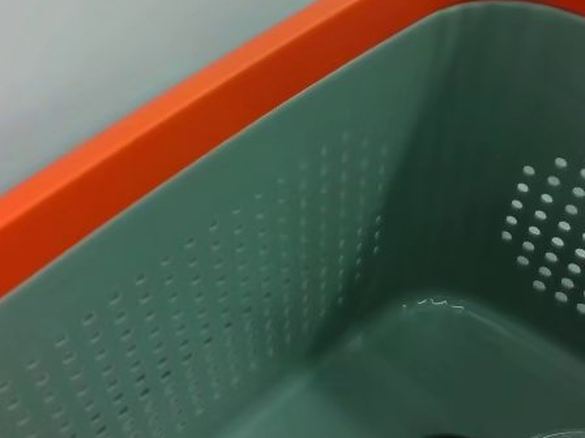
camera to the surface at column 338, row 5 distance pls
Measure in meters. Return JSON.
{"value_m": 0.240}

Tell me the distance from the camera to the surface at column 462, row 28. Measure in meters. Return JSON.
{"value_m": 0.280}

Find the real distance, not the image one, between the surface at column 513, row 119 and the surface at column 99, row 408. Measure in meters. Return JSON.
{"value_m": 0.184}

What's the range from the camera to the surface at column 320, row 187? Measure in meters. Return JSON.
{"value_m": 0.286}

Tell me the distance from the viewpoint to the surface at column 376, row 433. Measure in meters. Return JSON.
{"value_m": 0.353}

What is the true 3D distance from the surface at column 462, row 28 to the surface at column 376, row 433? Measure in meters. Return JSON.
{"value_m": 0.177}

